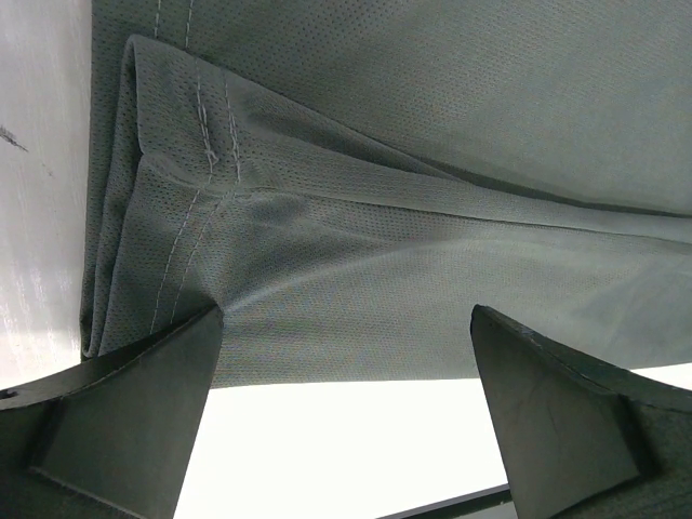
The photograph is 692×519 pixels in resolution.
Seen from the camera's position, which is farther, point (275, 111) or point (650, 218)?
point (650, 218)

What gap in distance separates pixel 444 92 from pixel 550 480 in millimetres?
108

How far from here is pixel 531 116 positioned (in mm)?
147

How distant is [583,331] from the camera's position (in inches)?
9.62

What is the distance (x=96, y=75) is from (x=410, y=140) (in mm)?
87

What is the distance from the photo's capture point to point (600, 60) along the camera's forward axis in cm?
14.3

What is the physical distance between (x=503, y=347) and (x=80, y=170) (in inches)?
4.82

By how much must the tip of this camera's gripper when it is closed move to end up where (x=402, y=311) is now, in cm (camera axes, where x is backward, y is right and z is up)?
(-3.1, 2.4, -0.2)

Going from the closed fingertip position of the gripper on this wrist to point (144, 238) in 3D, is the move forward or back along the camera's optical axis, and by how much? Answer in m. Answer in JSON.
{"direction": "back", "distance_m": 0.032}

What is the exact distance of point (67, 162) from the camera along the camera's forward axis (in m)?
0.107

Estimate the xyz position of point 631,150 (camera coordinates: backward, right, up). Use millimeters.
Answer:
(-173, 117, 48)

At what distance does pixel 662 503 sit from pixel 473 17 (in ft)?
0.395

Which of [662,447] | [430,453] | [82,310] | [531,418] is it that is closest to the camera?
[662,447]

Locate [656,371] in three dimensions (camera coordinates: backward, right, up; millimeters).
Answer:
(-308, 226, -77)

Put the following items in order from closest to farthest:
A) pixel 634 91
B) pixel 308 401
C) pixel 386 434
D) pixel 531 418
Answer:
pixel 531 418, pixel 634 91, pixel 308 401, pixel 386 434

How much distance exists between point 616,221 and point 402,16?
0.142m

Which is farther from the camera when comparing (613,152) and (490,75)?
(613,152)

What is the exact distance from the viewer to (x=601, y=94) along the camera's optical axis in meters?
0.152

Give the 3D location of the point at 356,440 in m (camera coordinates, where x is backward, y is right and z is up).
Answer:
(-0.234, 0.004, -0.096)

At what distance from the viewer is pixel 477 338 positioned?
142mm

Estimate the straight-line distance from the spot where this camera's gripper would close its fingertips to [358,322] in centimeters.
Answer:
2.5

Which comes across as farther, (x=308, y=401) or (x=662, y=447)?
(x=308, y=401)

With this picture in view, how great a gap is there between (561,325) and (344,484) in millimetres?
162

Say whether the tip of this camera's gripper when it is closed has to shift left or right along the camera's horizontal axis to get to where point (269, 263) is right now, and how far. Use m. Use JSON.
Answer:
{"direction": "left", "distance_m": 0.024}

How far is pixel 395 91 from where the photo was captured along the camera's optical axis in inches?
4.89

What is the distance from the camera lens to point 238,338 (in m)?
0.152

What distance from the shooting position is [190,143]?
0.107 metres
